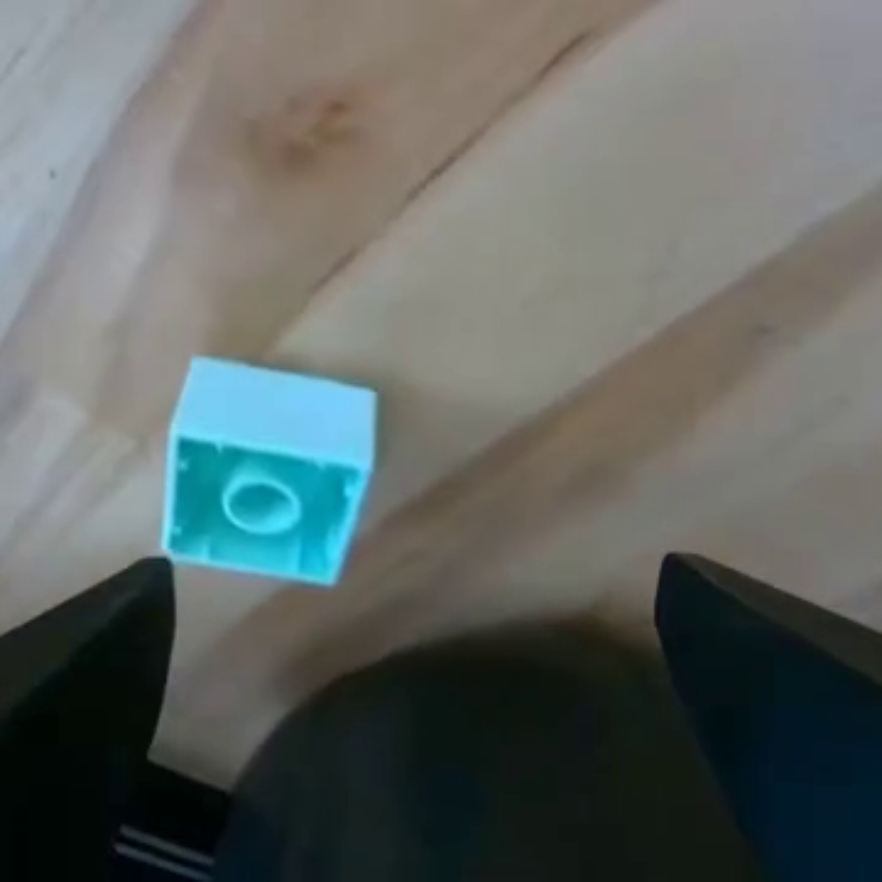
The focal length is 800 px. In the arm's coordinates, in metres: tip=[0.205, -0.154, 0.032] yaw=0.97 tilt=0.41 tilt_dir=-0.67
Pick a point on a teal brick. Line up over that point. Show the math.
Teal brick: at (273, 466)
Where the gripper would land: (414, 383)
Offset right in the image ≈ -0.024 m
Offset up in the image ≈ -0.002 m
Image right, in the arm's axes = (cos(yaw), sin(yaw)) = (cos(0.97), sin(0.97)) = (0.565, 0.825)
Image up, in the arm's axes = (-sin(yaw), cos(yaw)) = (-0.825, 0.565)
Move = offset right × image right + offset up × image up = -0.024 × (0.565, 0.825) + (-0.002) × (-0.825, 0.565) = (-0.012, -0.021) m
Target = tip + move = (0.205, -0.154) + (-0.012, -0.021) = (0.193, -0.175) m
Distance to move = √((-0.012)² + (-0.021)²) = 0.024 m
Lined up before moving (within 0.02 m)? 0.024 ≥ 0.02, so no
